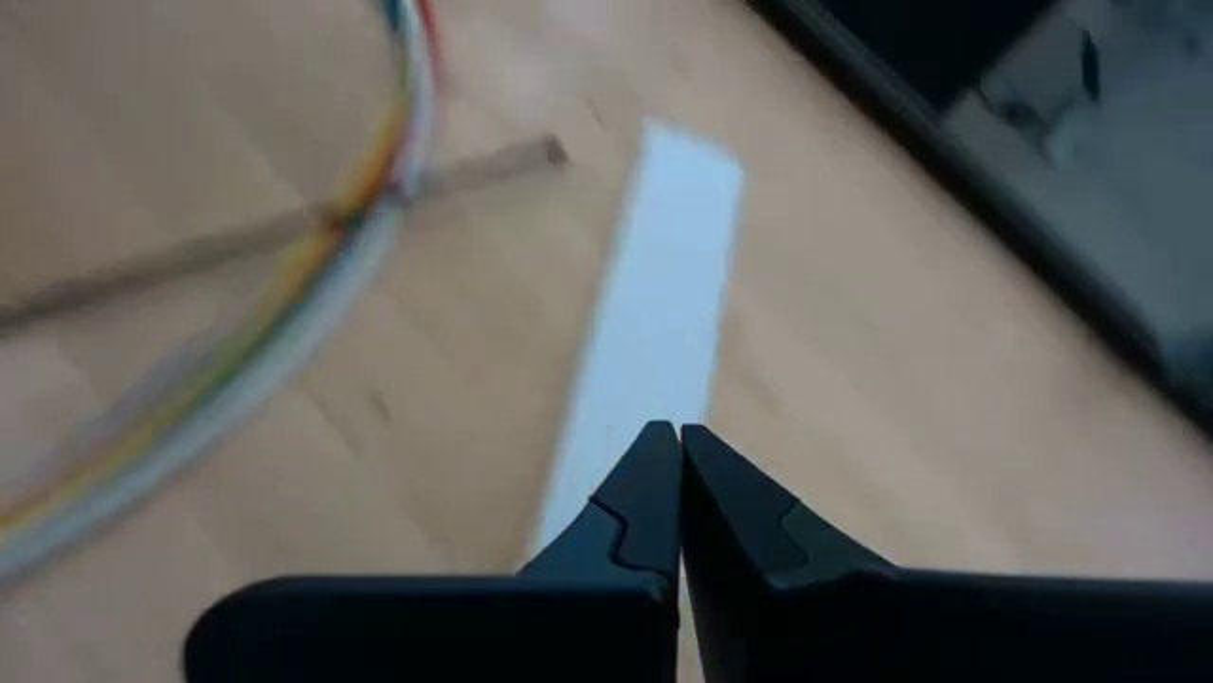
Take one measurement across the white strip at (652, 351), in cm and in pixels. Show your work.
Real span ≈ 5.2 cm
Endpoints: (590, 335), (712, 368)
Span in the image = sqrt((712 - 590)^2 + (368 - 335)^2) = 126 px
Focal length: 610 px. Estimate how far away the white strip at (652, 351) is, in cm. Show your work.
Distance = focal length * real span / span in the image = 610 * 5.2 / 126 = 25.2 cm
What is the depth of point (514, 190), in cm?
25.9
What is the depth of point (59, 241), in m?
0.194
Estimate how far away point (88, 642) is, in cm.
15.5
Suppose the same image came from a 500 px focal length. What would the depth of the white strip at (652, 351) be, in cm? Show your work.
Distance = focal length * real span / span in the image = 500 * 5.2 / 126 = 20.6 cm
